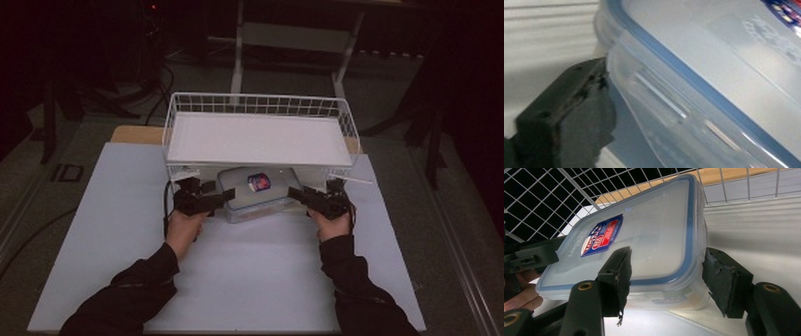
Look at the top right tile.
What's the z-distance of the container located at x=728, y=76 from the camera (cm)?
About 10.7 cm.

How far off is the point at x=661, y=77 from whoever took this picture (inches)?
Close to 4.0 in.

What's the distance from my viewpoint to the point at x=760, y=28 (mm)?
It's roughly 131 mm from the lens.

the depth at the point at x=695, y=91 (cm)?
Roughly 9.7 cm from the viewpoint.

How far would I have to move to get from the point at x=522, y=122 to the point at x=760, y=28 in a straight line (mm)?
They're about 101 mm apart.

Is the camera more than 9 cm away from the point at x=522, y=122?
nope

